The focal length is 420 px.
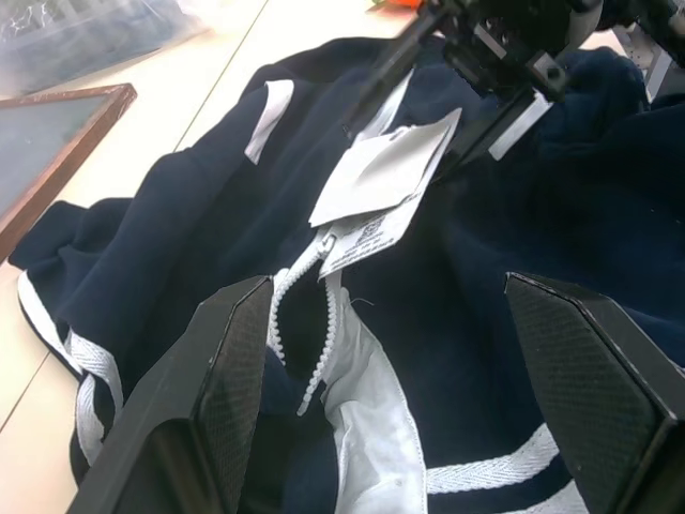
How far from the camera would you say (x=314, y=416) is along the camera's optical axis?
0.565ft

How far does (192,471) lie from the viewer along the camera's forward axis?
61 millimetres

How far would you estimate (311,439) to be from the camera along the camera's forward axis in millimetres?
165

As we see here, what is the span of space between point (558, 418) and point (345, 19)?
1.860ft

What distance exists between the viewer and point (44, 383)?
236mm

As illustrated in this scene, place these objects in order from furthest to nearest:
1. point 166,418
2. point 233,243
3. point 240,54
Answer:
point 240,54 > point 233,243 > point 166,418

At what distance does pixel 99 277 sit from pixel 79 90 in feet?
1.390

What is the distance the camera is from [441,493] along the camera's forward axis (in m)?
0.150

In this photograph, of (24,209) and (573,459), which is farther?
(24,209)

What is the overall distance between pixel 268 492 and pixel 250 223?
14.5 centimetres

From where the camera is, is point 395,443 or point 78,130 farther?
point 78,130

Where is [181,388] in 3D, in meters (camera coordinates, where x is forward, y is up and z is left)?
(0.061, -0.019, 0.023)

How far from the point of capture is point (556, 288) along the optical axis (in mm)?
83

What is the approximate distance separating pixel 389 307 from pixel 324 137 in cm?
12.9

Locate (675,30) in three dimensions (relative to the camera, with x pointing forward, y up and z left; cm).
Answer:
(16.7, 9.2, -13.4)

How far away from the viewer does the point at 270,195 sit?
25.9 cm

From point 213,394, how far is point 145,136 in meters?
0.414

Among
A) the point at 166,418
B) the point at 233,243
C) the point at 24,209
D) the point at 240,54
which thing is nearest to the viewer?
the point at 166,418

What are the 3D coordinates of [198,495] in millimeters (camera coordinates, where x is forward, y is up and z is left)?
(62, -35, 21)

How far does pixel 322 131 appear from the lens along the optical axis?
284 mm

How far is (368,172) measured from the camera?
19.8 centimetres

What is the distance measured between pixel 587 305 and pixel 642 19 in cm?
16.6

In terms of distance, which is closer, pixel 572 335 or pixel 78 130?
pixel 572 335
